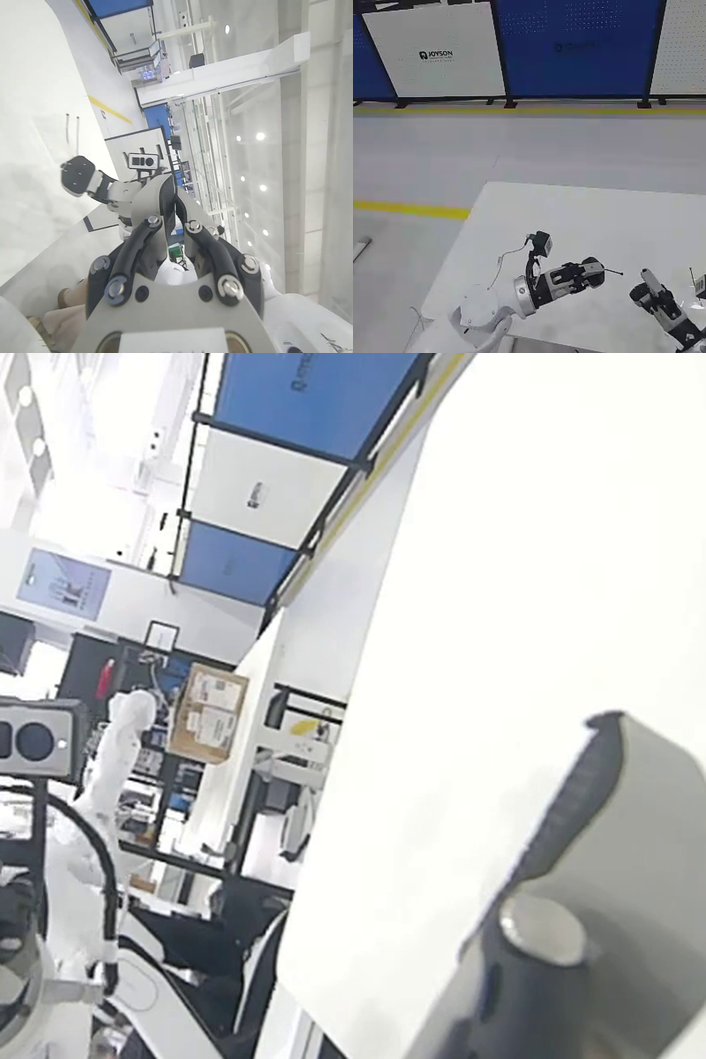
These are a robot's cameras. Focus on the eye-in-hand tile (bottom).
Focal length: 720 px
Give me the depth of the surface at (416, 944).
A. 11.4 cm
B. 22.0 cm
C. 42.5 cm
C.
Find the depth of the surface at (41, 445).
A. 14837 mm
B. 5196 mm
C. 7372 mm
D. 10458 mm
B.
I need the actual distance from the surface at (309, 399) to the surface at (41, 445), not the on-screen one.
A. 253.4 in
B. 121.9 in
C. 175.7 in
B.
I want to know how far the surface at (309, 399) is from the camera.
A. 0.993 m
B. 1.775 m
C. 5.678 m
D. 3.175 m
D.
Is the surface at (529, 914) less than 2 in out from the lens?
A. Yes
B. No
B.
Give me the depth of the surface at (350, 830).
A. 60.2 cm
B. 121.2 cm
A.
